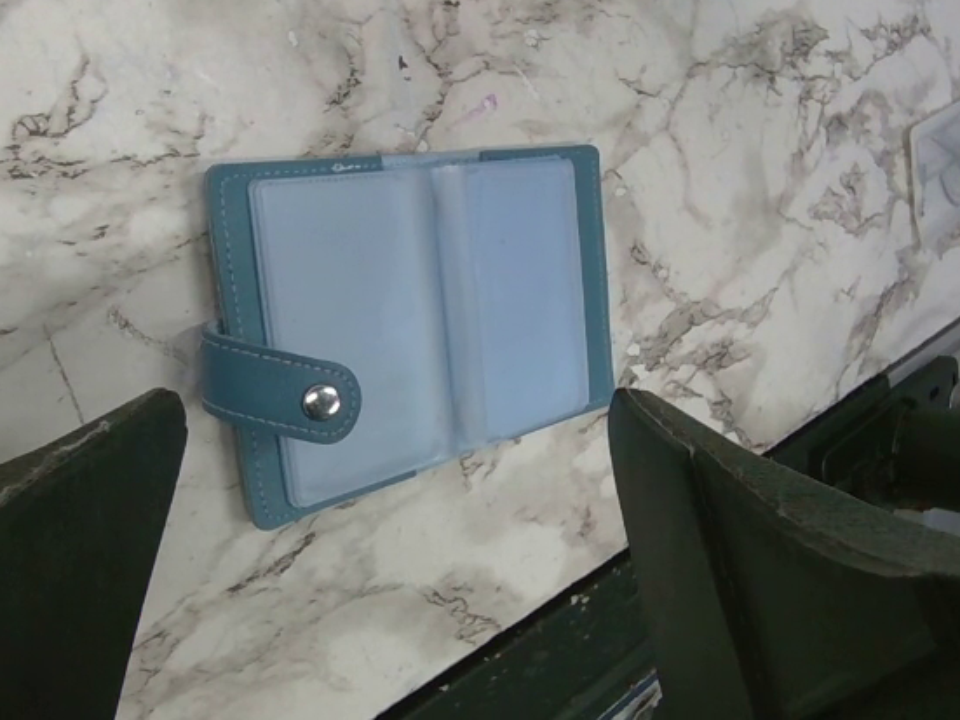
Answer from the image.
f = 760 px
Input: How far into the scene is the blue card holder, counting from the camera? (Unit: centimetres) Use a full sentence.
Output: The camera depth at the blue card holder is 24.0 centimetres.
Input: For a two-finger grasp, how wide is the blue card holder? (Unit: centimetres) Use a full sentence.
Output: The width across the blue card holder works out to 10.2 centimetres.
